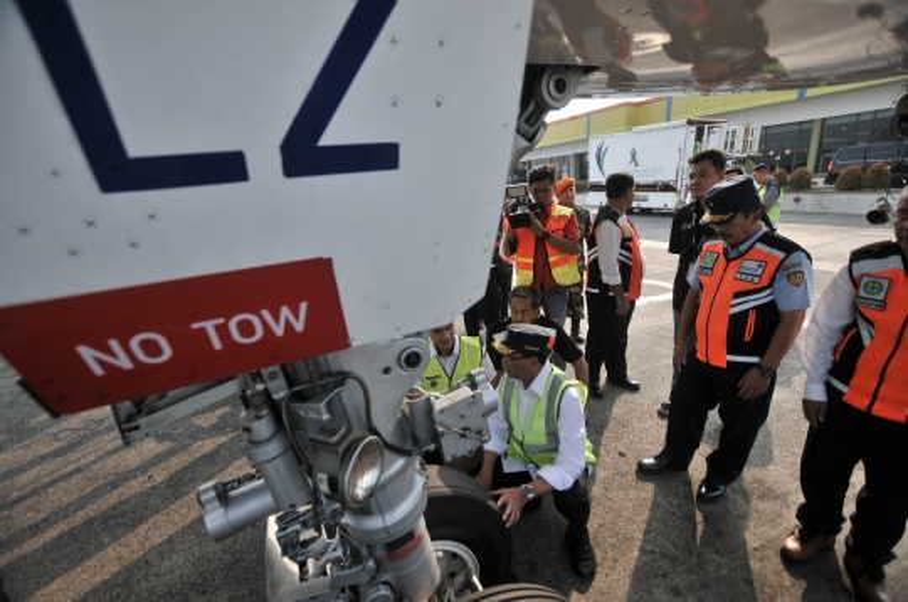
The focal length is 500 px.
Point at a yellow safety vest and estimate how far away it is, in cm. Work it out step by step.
Location: (537, 421)
Edges: (538, 466), (552, 367)
Span in pixels = sqrt((552 - 538)^2 + (466 - 367)^2) = 100 px
Real span ≈ 48.5 cm
Depth = focal length * real span / span in pixels = 500 * 48.5 / 100 = 242.5 cm
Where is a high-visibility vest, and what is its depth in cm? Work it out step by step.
Location: (740, 300)
Edges: (717, 365), (767, 231)
Span in pixels = sqrt((767 - 717)^2 + (365 - 231)^2) = 143 px
Real span ≈ 69.4 cm
Depth = focal length * real span / span in pixels = 500 * 69.4 / 143 = 242.7 cm
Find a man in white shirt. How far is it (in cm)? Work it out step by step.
Location: (540, 439)
Edges: (517, 325), (580, 574)
Span in pixels = sqrt((580 - 517)^2 + (574 - 325)^2) = 257 px
Real span ≈ 121.1 cm
Depth = focal length * real span / span in pixels = 500 * 121.1 / 257 = 235.6 cm
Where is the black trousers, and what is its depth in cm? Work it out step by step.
Location: (730, 412)
Edges: (707, 364), (720, 481)
Span in pixels = sqrt((720 - 707)^2 + (481 - 364)^2) = 118 px
Real span ≈ 63.0 cm
Depth = focal length * real span / span in pixels = 500 * 63.0 / 118 = 266.9 cm
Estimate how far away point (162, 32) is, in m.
0.96
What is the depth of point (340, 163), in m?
1.09
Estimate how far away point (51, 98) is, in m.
0.93
